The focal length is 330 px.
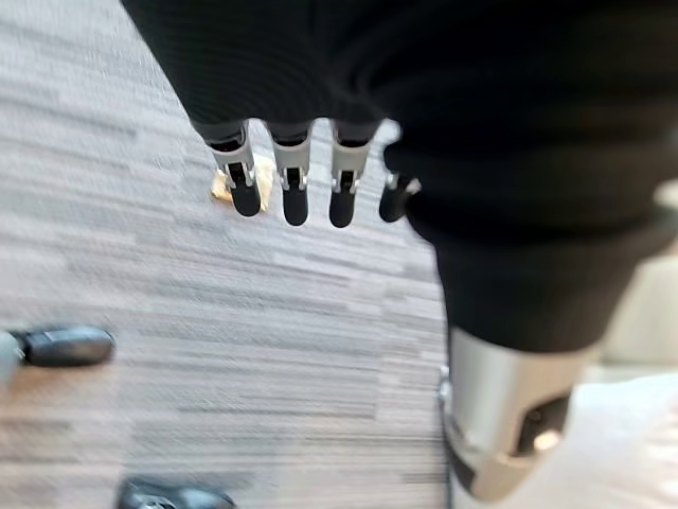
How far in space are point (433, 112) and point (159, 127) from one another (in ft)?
2.153

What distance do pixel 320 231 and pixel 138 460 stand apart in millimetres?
492

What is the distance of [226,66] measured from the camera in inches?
2.85

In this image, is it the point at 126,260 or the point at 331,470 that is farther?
the point at 331,470

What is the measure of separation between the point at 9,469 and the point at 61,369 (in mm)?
145

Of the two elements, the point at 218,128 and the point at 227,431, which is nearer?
the point at 218,128

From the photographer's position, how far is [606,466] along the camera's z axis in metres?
0.541

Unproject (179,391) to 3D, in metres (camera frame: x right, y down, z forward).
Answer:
(-0.273, 0.193, 0.547)

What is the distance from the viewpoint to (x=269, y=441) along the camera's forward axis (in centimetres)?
60.0

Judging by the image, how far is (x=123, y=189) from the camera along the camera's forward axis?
54.1 centimetres

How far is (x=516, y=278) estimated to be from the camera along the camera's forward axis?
1.94 inches

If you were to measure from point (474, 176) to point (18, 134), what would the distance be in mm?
706

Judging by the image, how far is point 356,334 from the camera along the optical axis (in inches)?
27.30

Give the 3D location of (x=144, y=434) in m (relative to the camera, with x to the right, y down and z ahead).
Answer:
(-0.315, 0.250, 0.521)

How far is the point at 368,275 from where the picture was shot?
71.8cm

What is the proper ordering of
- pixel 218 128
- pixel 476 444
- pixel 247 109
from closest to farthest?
pixel 476 444 < pixel 247 109 < pixel 218 128

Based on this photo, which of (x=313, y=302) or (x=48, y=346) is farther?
(x=313, y=302)

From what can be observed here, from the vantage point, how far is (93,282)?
51.4 cm

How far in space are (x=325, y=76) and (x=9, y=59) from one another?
729 mm

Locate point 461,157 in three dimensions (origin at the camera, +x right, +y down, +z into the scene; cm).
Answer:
(1.8, -1.8, 5.1)

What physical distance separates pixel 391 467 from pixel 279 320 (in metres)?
0.393

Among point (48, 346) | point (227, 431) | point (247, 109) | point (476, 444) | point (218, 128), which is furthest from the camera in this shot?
point (227, 431)

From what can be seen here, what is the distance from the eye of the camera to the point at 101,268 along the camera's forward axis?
520 mm
